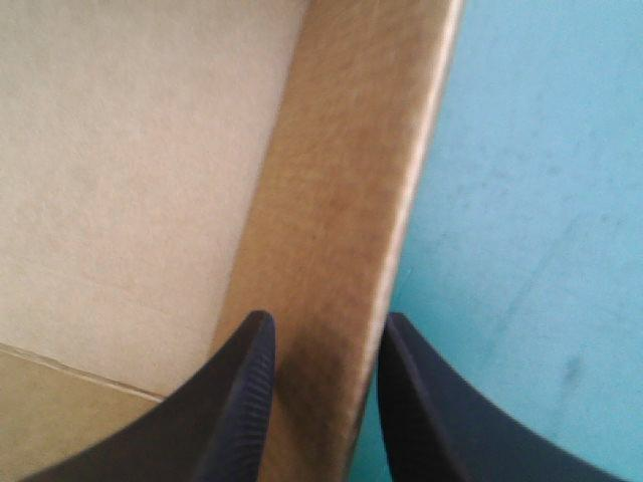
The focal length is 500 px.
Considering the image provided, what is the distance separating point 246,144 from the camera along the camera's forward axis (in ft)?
0.667

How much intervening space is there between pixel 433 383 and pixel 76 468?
56mm

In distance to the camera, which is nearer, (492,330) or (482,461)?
(482,461)

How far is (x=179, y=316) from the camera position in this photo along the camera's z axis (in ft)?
0.675

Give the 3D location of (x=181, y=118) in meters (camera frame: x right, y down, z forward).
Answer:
(-0.058, -0.041, 0.207)

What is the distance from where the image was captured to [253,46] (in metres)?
0.204

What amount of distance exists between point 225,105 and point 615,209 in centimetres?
15.7

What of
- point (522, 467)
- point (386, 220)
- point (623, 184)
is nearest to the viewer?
point (522, 467)

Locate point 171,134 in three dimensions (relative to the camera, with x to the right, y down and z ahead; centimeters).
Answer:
(-6.2, -3.5, 20.7)

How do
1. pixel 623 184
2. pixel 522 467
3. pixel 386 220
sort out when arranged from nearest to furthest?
pixel 522 467
pixel 386 220
pixel 623 184

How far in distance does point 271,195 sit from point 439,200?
0.067m

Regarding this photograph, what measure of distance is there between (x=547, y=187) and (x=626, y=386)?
0.080 m

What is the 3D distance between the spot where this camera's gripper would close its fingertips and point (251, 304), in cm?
5.1

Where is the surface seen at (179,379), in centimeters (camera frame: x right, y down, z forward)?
(-5.8, 6.6, 20.5)

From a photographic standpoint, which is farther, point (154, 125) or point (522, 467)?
point (154, 125)

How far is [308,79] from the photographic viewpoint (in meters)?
0.172

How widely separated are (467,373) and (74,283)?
165 mm

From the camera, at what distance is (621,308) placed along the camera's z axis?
188 mm

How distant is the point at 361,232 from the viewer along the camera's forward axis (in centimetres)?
11.0

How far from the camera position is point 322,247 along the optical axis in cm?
12.6

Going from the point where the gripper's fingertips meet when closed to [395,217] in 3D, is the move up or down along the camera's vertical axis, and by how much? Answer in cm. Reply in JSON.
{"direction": "up", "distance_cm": 3.2}

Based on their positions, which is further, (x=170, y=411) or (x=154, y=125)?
(x=154, y=125)

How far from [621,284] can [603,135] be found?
0.186 feet

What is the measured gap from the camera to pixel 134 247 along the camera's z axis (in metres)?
0.208

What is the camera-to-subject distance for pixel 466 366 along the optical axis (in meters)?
0.194

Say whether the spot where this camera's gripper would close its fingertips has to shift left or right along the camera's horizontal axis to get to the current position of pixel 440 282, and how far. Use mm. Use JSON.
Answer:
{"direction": "right", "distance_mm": 46}

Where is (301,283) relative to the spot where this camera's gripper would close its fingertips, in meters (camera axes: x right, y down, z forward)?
(-0.006, -0.015, 0.010)
